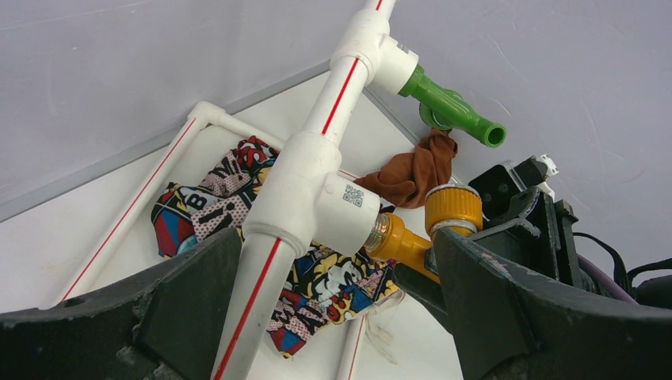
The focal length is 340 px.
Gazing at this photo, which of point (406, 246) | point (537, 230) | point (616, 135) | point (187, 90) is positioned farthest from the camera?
point (616, 135)

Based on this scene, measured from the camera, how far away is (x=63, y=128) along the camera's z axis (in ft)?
1.445

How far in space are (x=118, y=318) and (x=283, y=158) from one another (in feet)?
0.391

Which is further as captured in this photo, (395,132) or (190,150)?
(395,132)

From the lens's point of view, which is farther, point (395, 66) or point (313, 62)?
point (313, 62)

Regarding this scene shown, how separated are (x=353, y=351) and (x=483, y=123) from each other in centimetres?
38.7

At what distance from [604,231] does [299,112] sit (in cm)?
67.9

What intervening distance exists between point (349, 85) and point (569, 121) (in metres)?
0.600

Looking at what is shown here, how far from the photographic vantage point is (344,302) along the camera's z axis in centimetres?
51.0

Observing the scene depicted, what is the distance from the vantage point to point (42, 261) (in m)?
0.434

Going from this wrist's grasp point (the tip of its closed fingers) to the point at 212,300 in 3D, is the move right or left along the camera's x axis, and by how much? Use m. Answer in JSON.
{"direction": "left", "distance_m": 0.042}

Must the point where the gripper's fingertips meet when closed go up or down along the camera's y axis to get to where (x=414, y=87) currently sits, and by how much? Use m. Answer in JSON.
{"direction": "up", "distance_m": 0.100}

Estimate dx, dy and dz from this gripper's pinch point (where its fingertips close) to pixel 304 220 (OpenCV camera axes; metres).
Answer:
(-0.015, -0.005, 0.008)

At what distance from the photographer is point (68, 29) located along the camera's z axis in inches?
13.91

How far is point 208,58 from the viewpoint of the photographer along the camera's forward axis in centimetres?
53.4

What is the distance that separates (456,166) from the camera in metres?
0.848

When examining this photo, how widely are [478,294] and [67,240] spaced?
0.540 metres

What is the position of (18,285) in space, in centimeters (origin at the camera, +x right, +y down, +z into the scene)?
(-39.5, 11.5, 41.5)

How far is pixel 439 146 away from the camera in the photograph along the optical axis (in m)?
0.769

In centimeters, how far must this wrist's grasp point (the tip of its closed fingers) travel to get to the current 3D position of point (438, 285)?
8.8

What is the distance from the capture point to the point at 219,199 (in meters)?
0.507

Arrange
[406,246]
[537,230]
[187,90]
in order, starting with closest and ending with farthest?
1. [406,246]
2. [537,230]
3. [187,90]

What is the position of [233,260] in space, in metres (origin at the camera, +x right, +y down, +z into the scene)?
(-0.043, 0.028, 0.137)

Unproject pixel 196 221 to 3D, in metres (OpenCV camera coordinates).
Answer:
(-0.200, 0.042, 0.473)

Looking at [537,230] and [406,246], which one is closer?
[406,246]

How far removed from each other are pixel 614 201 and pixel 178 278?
81.0cm

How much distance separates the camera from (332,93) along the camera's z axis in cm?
21.0
